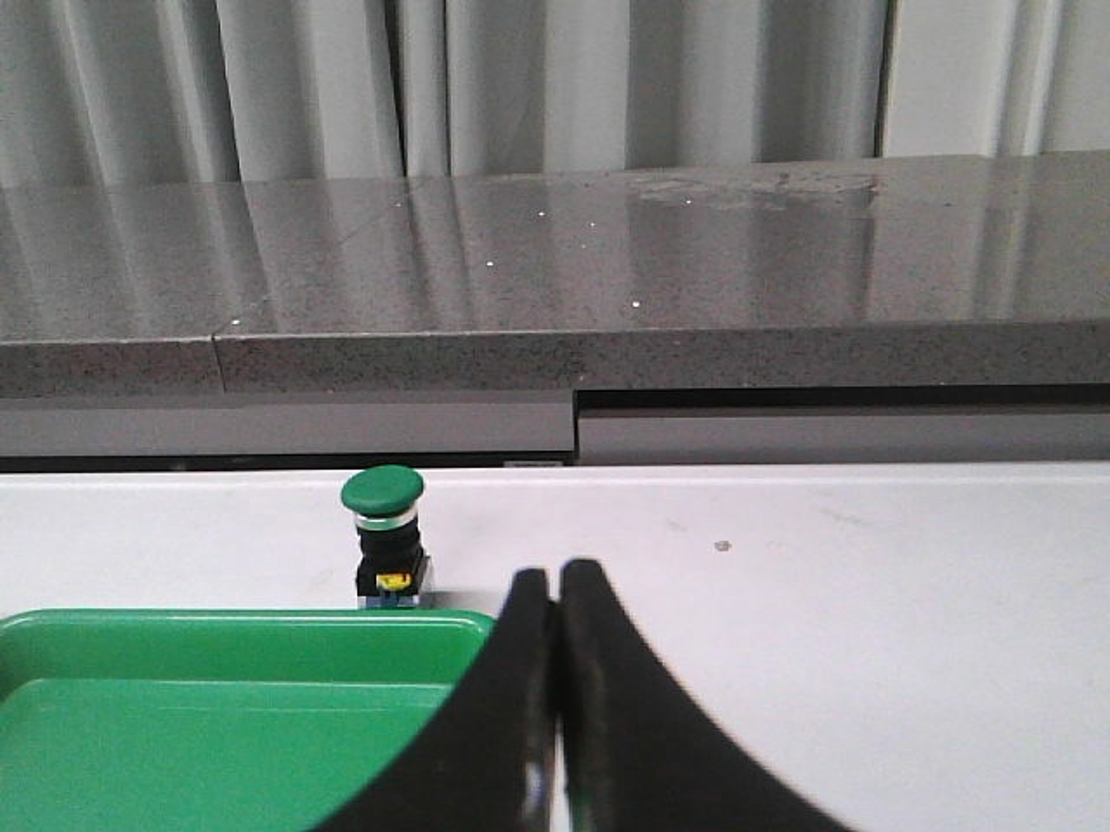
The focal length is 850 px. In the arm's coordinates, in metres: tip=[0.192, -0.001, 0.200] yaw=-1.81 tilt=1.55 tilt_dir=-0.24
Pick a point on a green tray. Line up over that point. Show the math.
Green tray: at (148, 718)
Spot straight below the gripper: below the picture
Gap right in the picture ~ -0.186 m
Gap up in the picture ~ 0.199 m
Picture right, in the arm's axes = (cos(yaw), sin(yaw)) = (cos(-1.81), sin(-1.81)) = (-0.237, -0.972)
Picture up, in the arm's axes = (-sin(yaw), cos(yaw)) = (0.972, -0.237)
Move = gap right * picture right + gap up * picture up = -0.186 * (-0.237, -0.972) + 0.199 * (0.972, -0.237) = (0.238, 0.134) m
New position = tip + move = (0.192, -0.001) + (0.238, 0.134) = (0.430, 0.133) m
Length of the move = sqrt(0.238**2 + 0.134**2) = 0.273 m
Lined up already (within 0.02 m)? 0.273 >= 0.02, so no
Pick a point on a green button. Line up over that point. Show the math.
Green button: at (387, 489)
Spot straight below the gripper: below the picture
Gap right in the picture ~ -0.084 m
Gap up in the picture ~ 0.255 m
Picture right, in the arm's axes = (cos(yaw), sin(yaw)) = (cos(-1.81), sin(-1.81)) = (-0.237, -0.972)
Picture up, in the arm's axes = (-sin(yaw), cos(yaw)) = (0.972, -0.237)
Move = gap right * picture right + gap up * picture up = -0.084 * (-0.237, -0.972) + 0.255 * (0.972, -0.237) = (0.268, 0.021) m
New position = tip + move = (0.192, -0.001) + (0.268, 0.021) = (0.460, 0.020) m
Length of the move = sqrt(0.268**2 + 0.021**2) = 0.269 m
Lined up already (within 0.02 m)? 0.269 >= 0.02, so no
